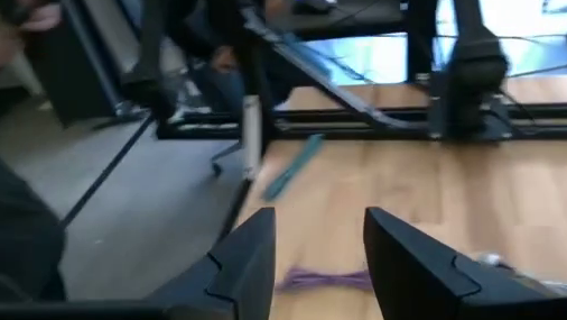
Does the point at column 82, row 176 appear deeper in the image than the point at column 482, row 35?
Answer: Yes
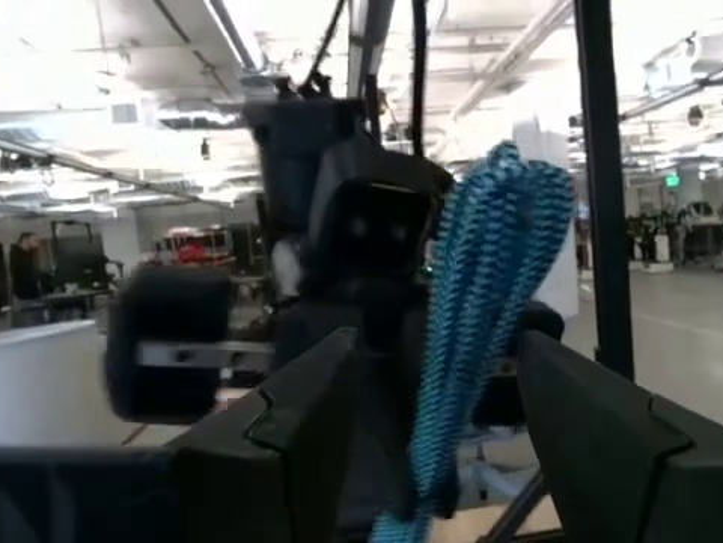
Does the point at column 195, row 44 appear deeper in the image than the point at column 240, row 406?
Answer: Yes
